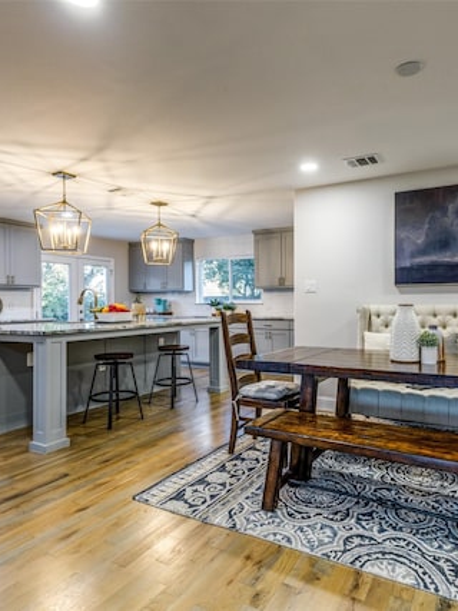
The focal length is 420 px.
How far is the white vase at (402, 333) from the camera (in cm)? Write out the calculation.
Edges: (406, 304), (404, 363)
Real span ≈ 35.0 cm
Span in pixels = √((406 − 404)² + (363 − 304)²) = 59 px
Distance from the camera = focal length × real span ÷ span in pixels = 420 × 35.0 ÷ 59 = 249.2 cm
